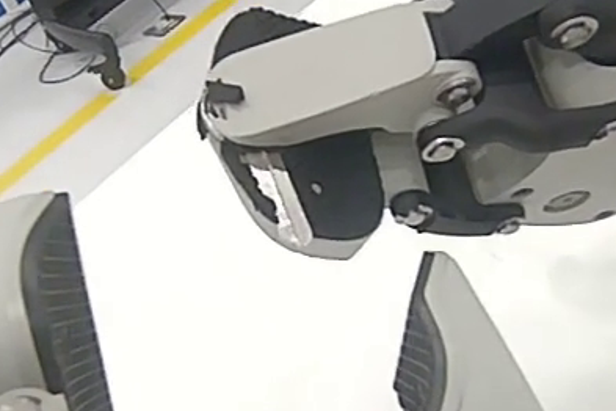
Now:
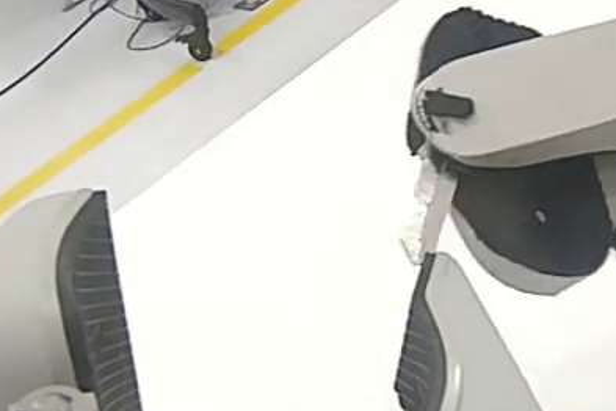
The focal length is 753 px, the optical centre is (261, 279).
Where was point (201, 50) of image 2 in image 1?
[114, 80]
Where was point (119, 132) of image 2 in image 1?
[38, 166]
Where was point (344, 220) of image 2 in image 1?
[242, 238]
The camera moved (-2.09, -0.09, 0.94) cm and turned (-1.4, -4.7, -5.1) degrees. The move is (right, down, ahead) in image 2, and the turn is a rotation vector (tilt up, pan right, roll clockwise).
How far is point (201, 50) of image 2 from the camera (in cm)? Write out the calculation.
In image 1: (114, 80)
Lens distortion: small
Corrected for the turn = (114, 80) rotated by (1.4, 4.7, 5.1) degrees = (195, 53)
Disparity in x = 195 - 201 = -6 px, too small to triangulate
Estimated depth ≈ 215.6 cm
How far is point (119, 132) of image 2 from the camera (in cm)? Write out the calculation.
In image 1: (38, 166)
Lens distortion: small
Corrected for the turn = (38, 166) rotated by (1.4, 4.7, 5.1) degrees = (114, 133)
Disparity in x = 114 - 119 = -5 px, too small to triangulate
Estimated depth ≈ 204.5 cm
